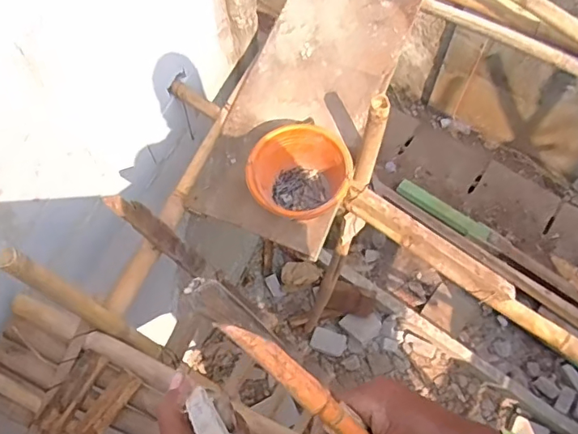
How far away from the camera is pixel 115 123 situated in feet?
5.221

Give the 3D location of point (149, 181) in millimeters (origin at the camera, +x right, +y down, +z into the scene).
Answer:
(-498, -126, 1883)

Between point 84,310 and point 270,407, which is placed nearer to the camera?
point 84,310

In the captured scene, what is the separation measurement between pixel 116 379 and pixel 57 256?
0.456 metres

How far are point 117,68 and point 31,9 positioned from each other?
37.6 cm

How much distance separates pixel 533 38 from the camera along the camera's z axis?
1.780m

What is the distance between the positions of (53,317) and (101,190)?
1.436 feet

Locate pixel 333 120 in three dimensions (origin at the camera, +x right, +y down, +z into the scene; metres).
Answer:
(0.140, -0.301, 1.643)

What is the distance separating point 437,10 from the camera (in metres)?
1.883

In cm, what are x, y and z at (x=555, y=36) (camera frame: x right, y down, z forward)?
(85.2, -57.8, 168.7)

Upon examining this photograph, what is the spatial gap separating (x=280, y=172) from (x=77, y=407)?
0.809 m

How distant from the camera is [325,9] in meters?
1.811

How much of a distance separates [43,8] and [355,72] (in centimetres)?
91.5

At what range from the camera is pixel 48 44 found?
1229mm

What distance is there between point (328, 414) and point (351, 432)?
23mm

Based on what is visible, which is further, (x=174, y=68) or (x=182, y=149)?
(x=182, y=149)

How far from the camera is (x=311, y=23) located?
70.93 inches

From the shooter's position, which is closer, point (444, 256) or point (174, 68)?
point (444, 256)

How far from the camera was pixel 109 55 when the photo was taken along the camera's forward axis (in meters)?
1.462

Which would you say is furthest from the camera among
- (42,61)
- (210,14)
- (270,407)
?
(270,407)

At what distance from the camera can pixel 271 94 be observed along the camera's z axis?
5.480 ft

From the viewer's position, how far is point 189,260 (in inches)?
61.83

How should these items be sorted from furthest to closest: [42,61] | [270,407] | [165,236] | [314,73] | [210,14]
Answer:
[270,407] → [210,14] → [314,73] → [165,236] → [42,61]
